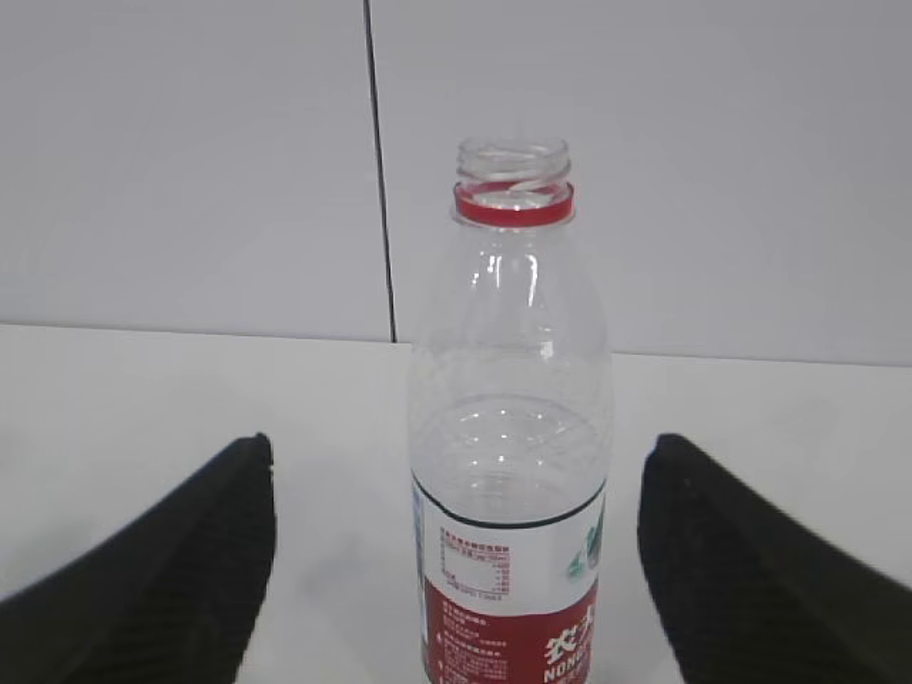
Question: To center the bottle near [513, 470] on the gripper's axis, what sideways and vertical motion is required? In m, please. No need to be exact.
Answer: The gripper should go 0.02 metres to the right and 0.05 metres down.

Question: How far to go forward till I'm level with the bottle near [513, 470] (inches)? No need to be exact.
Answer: 2 inches ahead.

